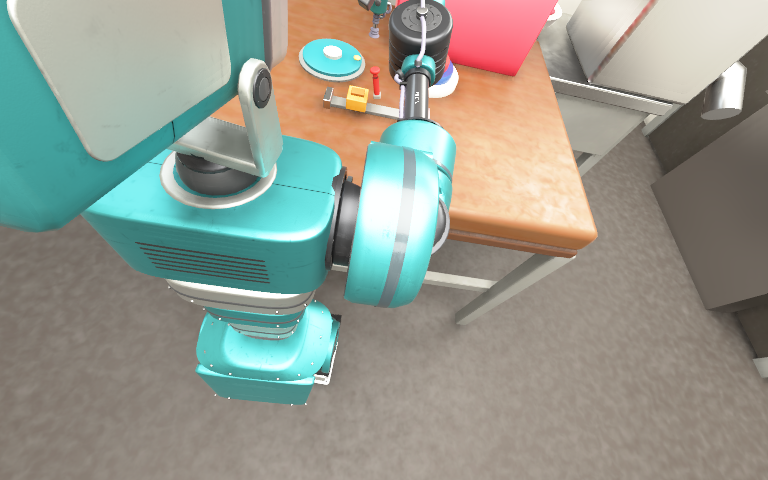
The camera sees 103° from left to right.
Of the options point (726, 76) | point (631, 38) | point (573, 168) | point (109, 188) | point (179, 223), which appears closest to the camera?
point (109, 188)

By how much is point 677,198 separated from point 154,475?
130.81 inches

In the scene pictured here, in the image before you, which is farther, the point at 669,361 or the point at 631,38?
the point at 669,361

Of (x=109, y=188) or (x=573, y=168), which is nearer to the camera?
(x=109, y=188)

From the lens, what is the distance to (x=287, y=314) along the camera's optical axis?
16.56 inches

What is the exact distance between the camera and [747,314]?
186.3 centimetres

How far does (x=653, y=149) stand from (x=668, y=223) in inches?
32.95

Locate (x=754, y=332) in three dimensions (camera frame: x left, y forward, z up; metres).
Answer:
(-2.193, 1.819, -0.548)

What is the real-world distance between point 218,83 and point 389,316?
1459 mm

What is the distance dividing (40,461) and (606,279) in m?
2.766

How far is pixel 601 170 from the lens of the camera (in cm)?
239.9

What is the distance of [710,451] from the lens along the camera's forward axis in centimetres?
149.9

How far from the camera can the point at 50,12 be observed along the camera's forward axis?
9.4cm

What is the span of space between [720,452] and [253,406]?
7.313 ft

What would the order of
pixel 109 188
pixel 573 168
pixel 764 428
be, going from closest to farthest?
1. pixel 109 188
2. pixel 573 168
3. pixel 764 428

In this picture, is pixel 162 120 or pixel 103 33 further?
pixel 162 120

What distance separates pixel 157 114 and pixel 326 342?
1.795 ft

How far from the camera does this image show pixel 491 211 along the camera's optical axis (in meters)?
0.776

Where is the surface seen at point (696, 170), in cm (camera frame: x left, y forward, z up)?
(-212.9, 209.3, 47.3)

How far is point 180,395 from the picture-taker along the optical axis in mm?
1249

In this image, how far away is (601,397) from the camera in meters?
1.537

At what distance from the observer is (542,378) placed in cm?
153.3

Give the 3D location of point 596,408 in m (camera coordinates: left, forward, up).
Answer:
(-1.042, 1.506, -0.826)
